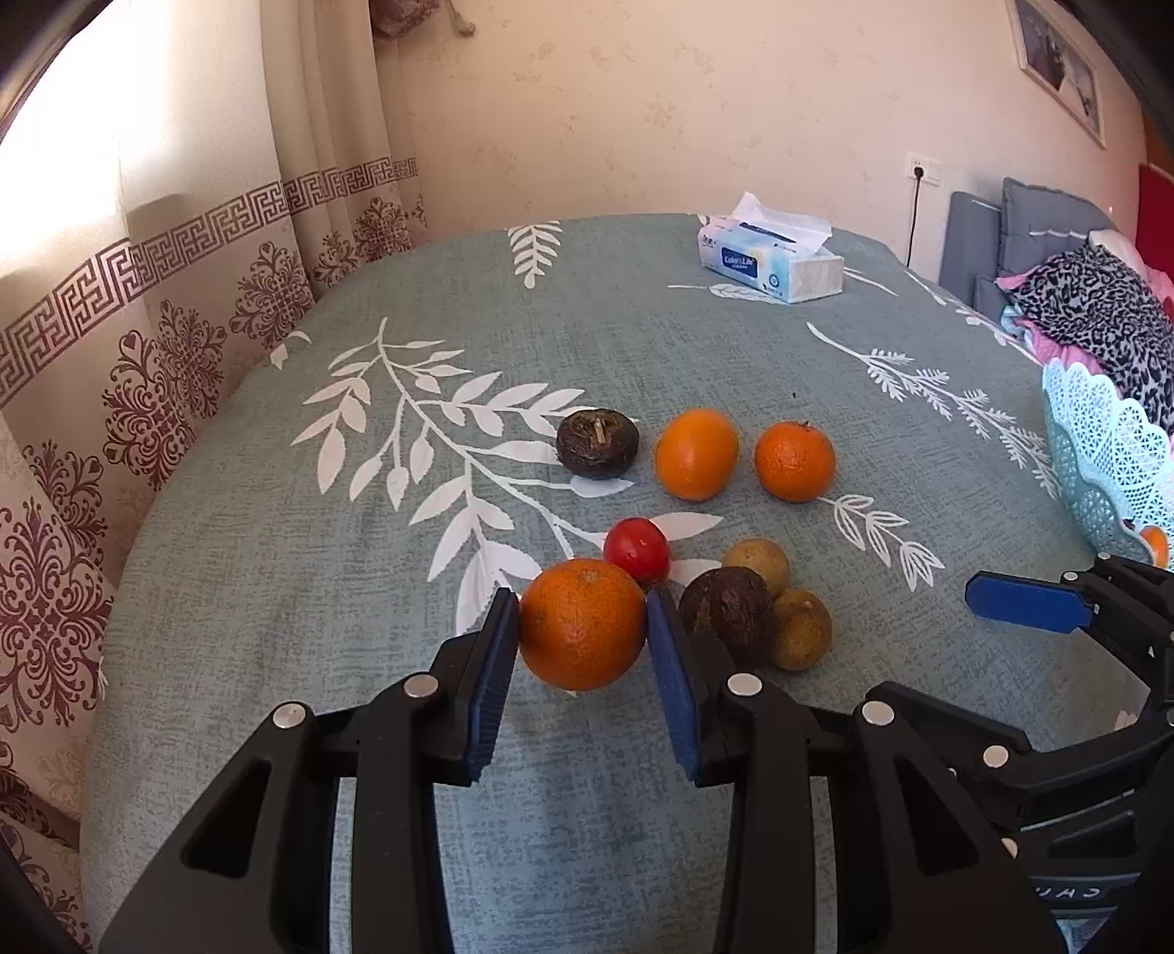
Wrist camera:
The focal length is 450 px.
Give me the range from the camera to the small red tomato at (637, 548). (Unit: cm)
Approximately 15.9 cm.
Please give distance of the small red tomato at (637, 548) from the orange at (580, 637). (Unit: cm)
Approximately 5.3 cm.
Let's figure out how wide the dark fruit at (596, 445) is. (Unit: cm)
Approximately 3.8 cm.
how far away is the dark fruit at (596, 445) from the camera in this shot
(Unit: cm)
Approximately 20.4 cm.
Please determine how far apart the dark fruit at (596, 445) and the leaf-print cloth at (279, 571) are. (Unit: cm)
Approximately 16.3 cm.
